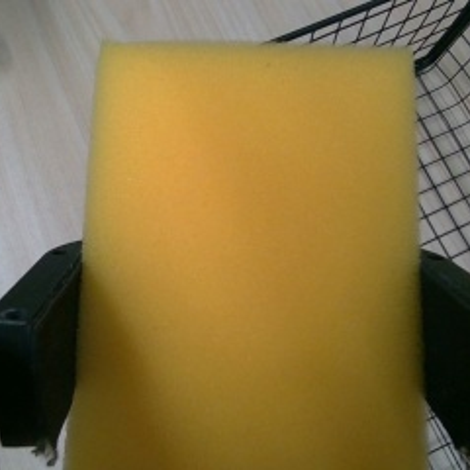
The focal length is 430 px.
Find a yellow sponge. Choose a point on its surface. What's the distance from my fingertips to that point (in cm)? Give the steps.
Where the fingertips would meet: pixel (230, 259), depth ~ 11.2 cm
Yellow sponge: pixel (251, 255), depth ~ 8.2 cm
Forward = object depth - fingertip depth = 8.2 - 11.2 = -3.0 cm
Right of the fingertips ~ 0.2 cm
Down from the fingertips ~ -0.3 cm
Total distance = sqrt(forward**2 + right**2 + down**2) = sqrt((-3.0)**2 + 0.2**2 + (-0.3)**2) = 3.0 cm
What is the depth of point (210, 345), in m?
0.081
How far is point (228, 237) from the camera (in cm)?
8.2
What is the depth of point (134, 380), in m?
0.081
